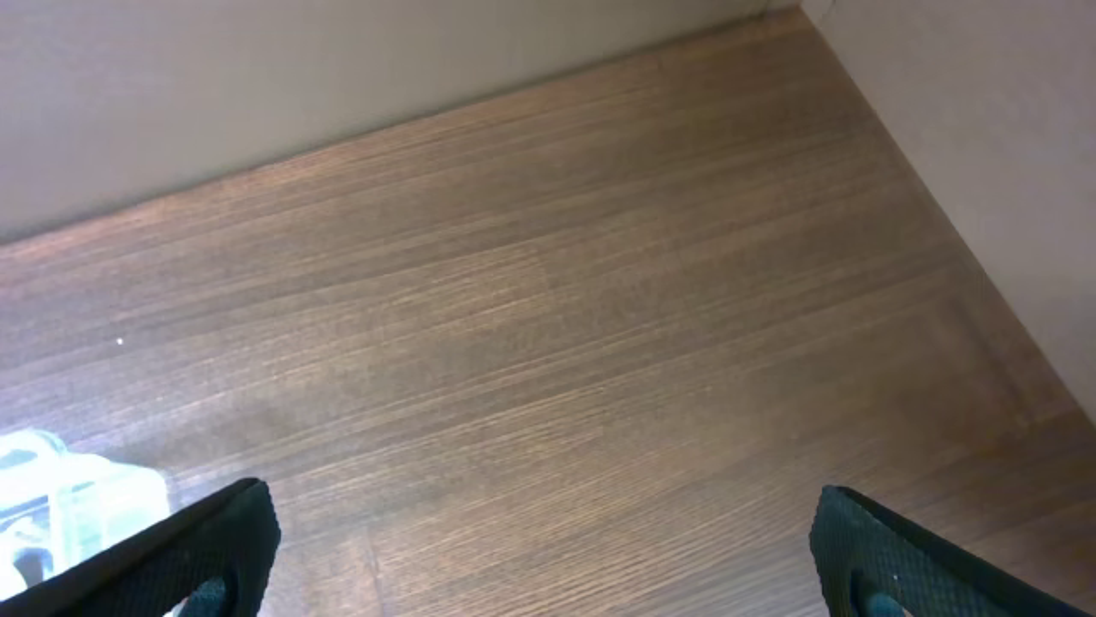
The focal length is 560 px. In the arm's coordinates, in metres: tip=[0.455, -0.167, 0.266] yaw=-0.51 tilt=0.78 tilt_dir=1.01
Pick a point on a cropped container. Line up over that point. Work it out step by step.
Cropped container: at (71, 489)
Where the gripper would land: (520, 511)
Offset right in the picture ≈ -0.287 m
Offset up in the picture ≈ 0.010 m
Picture right, in the arm's axes = (cos(yaw), sin(yaw)) = (cos(-0.51), sin(-0.51)) = (0.873, -0.488)
Picture up, in the arm's axes = (-sin(yaw), cos(yaw)) = (0.488, 0.873)
Move = offset right × picture right + offset up × picture up = -0.287 × (0.873, -0.488) + 0.010 × (0.488, 0.873) = (-0.246, 0.149) m
Target = tip + move = (0.455, -0.167) + (-0.246, 0.149) = (0.209, -0.018) m
Length of the move = √((-0.246)² + 0.149²) = 0.288 m
Already lined up (within 0.02 m)? 0.288 ≥ 0.02, so no
